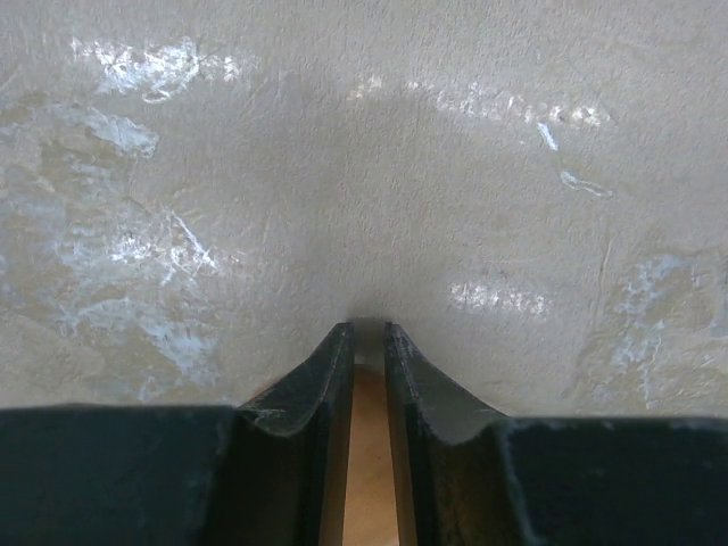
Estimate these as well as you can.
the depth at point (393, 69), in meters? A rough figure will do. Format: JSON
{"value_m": 0.13}
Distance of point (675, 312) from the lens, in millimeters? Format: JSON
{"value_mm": 147}
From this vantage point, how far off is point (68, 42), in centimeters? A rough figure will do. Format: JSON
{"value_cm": 13}
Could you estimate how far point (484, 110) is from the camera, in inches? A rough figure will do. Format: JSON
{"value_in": 5}
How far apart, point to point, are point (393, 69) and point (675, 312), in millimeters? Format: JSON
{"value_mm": 120}
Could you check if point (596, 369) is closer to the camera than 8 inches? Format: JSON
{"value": true}
